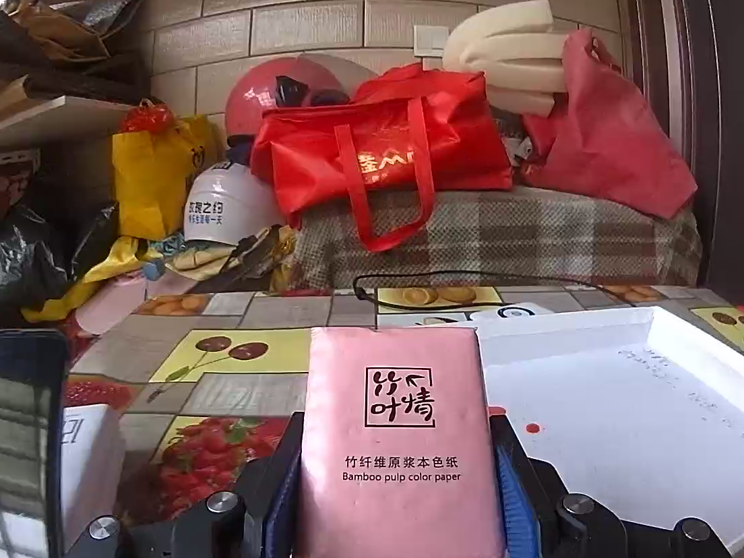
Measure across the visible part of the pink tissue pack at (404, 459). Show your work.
Physical size ≈ 4.6 cm
Endpoints: (301, 460), (493, 459)
Size in pixels = √((493 − 301)² + (460 − 459)²) = 192 px
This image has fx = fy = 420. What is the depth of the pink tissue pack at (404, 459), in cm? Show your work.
Depth = focal length × physical size ÷ size in pixels = 420 × 4.6 ÷ 192 = 10.1 cm
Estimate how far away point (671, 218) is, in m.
0.574
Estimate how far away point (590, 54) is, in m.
0.525
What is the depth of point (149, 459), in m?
0.231
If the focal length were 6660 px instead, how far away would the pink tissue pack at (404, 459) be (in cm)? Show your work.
Depth = focal length × physical size ÷ size in pixels = 6660 × 4.6 ÷ 192 = 159.6 cm
